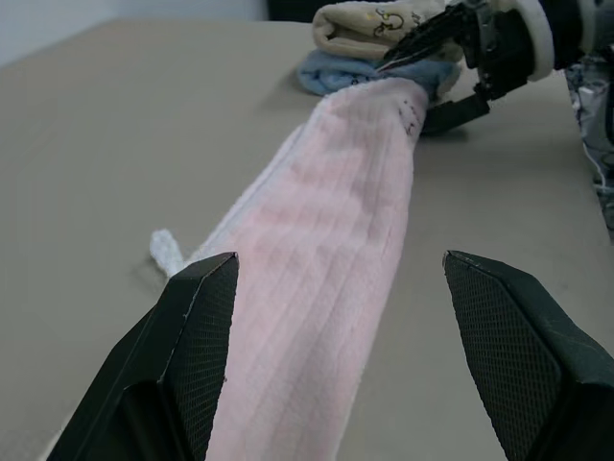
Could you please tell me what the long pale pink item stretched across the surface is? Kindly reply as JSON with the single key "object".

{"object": "towel"}

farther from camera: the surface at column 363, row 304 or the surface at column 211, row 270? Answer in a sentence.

Between the surface at column 363, row 304 and the surface at column 211, row 270, the greater distance from the camera belongs to the surface at column 363, row 304.

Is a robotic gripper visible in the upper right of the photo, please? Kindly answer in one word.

Yes

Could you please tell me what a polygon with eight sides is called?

An octagon

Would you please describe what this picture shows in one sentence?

A pink towel is stretched out over a plain table between grippers, with folded blue and cream cloths stacked in the background.

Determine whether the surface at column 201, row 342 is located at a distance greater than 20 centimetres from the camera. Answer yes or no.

no

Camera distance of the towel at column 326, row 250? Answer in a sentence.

The camera sees the towel at column 326, row 250 at a depth of 22.2 centimetres.

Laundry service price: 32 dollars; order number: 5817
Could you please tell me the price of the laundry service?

The laundry service costs 32 dollars.

